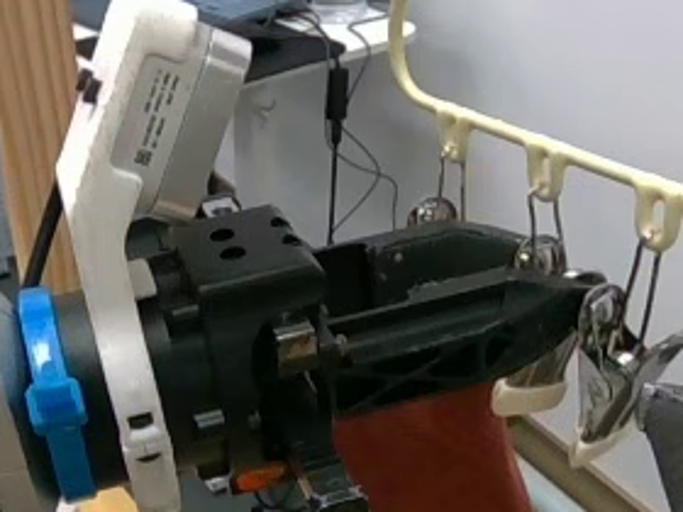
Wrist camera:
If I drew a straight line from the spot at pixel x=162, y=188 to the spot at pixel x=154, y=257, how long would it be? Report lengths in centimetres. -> 2.6cm
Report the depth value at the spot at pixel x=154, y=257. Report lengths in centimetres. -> 22.7cm
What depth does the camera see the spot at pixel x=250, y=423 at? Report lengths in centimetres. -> 22.1cm
